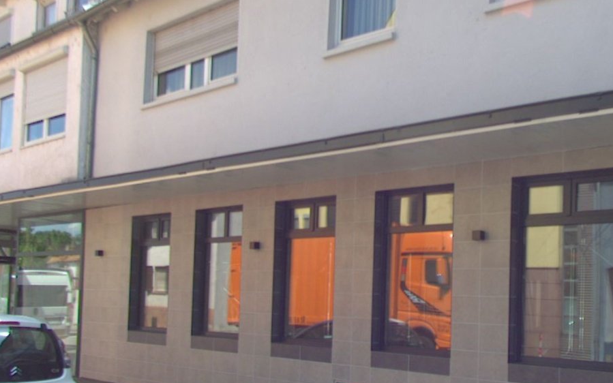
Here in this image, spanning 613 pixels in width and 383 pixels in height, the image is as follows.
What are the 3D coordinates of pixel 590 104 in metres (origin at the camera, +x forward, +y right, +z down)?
(5.50, 2.33, -0.70)

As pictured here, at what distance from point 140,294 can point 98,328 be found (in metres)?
1.18

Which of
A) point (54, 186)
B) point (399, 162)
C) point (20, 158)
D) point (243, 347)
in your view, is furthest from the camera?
point (20, 158)

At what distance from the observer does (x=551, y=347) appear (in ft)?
23.4

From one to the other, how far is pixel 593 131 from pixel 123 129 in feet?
29.4

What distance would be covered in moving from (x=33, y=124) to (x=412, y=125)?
11114mm

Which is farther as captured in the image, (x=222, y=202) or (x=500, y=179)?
(x=222, y=202)

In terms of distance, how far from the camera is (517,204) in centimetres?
725

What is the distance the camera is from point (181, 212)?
37.5ft

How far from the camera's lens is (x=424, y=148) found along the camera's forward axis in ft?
24.7

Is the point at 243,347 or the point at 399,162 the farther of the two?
the point at 243,347

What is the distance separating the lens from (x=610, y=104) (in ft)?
17.9

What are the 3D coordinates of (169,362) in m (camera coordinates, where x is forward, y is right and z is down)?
(11.17, -2.23, 2.73)

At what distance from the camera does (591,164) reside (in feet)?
22.0

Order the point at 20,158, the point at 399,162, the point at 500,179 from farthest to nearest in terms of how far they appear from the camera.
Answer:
the point at 20,158 → the point at 399,162 → the point at 500,179

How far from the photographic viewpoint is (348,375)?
8.51 metres

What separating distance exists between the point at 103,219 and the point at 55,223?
366 centimetres

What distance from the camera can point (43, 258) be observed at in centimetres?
1578

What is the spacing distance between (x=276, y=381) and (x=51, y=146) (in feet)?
25.1

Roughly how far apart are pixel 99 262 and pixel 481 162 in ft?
26.8

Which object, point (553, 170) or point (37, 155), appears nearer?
point (553, 170)

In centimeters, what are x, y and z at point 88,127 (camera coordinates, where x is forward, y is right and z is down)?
(1361, -408, -114)

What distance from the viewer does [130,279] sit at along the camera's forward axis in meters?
12.3
